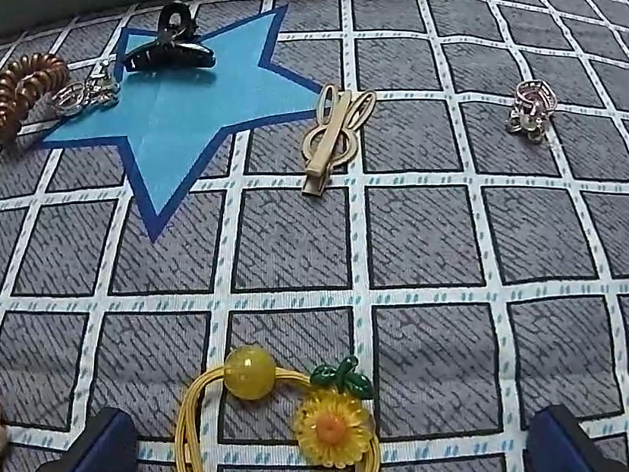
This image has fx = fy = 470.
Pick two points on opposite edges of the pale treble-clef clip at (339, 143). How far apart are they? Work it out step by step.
Physical size ≈ 2.0 cm
Opposite edges: (306, 131), (358, 150)
Size in pixels = √((358 − 306)² + (150 − 131)²) = 55 px
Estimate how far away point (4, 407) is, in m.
0.112
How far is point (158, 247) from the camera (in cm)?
13.7
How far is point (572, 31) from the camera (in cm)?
20.0
